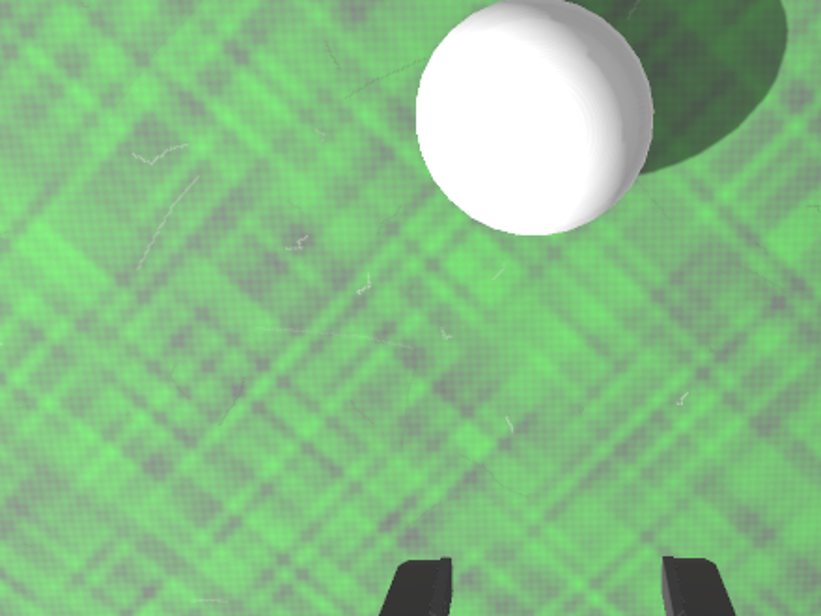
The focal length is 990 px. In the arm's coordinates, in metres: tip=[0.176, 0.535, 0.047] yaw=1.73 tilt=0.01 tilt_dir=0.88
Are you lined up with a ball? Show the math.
Ball: pixel (534, 116)
Going straight down, the gripper lands at: (554, 293)
Error right in the picture ≈ -0.003 m
Error up in the picture ≈ 0.043 m
Picture right, in the arm's axes = (cos(yaw), sin(yaw)) = (cos(1.73), sin(1.73)) = (-0.159, 0.987)
Picture up, in the arm's axes = (-sin(yaw), cos(yaw)) = (-0.987, -0.159)
Move = error right * picture right + error up * picture up = -0.003 * (-0.159, 0.987) + 0.043 * (-0.987, -0.159) = (-0.042, -0.010) m
Goal = tip + move = (0.176, 0.535) + (-0.042, -0.010) = (0.134, 0.525) m
Length of the move = sqrt((-0.042)^2 + (-0.010)^2) = 0.043 m
Lined up (within 0.02 m)? 0.043 >= 0.02, so no
